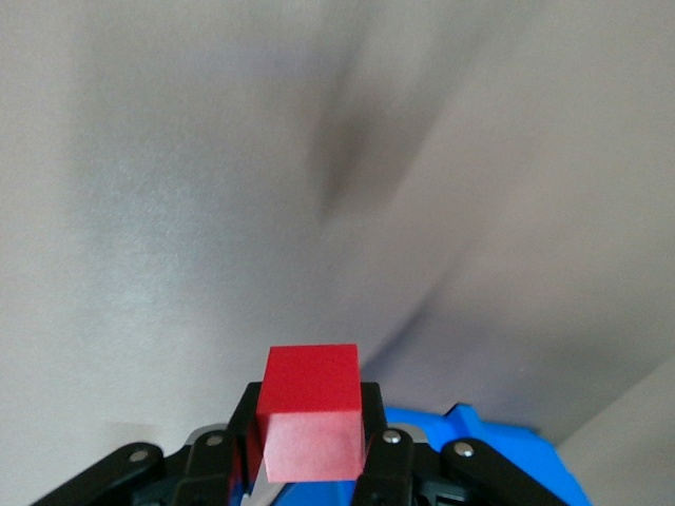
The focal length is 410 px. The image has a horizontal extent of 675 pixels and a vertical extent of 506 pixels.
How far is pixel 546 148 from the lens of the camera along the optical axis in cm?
21.8

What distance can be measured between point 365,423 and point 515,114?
16.6 centimetres

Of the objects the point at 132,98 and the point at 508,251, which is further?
the point at 508,251

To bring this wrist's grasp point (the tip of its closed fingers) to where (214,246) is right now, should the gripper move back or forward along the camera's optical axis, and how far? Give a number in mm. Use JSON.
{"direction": "forward", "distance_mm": 58}

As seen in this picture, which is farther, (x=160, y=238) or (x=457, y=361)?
(x=457, y=361)

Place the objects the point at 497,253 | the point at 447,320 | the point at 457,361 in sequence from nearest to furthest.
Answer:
the point at 497,253
the point at 447,320
the point at 457,361

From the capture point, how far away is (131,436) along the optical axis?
1.008 feet

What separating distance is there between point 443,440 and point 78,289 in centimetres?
28.4

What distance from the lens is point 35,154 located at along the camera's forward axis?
7.06 inches

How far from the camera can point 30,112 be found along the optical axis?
169 mm

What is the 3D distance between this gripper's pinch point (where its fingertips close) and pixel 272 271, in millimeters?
93

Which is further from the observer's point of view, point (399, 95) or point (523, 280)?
point (523, 280)

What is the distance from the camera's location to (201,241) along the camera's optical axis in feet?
0.72

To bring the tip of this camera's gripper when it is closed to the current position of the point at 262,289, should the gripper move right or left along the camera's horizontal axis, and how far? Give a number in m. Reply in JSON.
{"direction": "left", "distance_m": 0.036}

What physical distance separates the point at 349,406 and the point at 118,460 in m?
0.07

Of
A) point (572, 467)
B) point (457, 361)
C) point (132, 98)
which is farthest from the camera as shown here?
point (572, 467)

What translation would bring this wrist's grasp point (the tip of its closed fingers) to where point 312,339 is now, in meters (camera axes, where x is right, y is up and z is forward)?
(-0.008, 0.002, 0.112)

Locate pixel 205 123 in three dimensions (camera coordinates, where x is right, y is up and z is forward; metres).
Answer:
(-0.061, 0.059, 0.183)

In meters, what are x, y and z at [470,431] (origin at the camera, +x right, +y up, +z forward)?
(0.107, -0.145, 0.331)

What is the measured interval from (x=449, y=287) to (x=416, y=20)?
159mm

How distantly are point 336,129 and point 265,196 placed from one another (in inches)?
1.96

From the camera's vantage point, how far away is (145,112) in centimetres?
17.6

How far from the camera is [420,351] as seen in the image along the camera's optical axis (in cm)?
30.1

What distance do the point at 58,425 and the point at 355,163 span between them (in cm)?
27.8

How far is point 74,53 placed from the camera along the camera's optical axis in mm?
160

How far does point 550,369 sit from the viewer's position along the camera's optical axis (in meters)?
0.34

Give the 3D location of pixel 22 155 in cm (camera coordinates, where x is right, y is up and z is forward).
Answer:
(-14.0, 4.4, 17.9)
